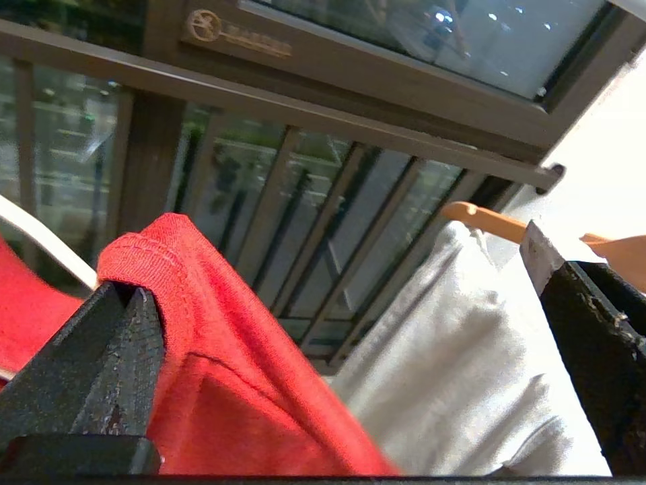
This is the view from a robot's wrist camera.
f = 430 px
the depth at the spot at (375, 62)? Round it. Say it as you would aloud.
seventy-one centimetres
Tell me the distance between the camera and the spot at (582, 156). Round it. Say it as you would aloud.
ninety-one centimetres
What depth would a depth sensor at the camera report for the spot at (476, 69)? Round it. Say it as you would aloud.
eighty centimetres
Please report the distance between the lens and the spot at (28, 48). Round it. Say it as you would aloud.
fifty-four centimetres
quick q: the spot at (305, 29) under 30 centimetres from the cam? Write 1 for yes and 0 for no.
0
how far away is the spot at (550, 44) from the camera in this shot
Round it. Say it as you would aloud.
eighty centimetres
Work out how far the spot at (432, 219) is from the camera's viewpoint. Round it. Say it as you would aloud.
one hundred one centimetres
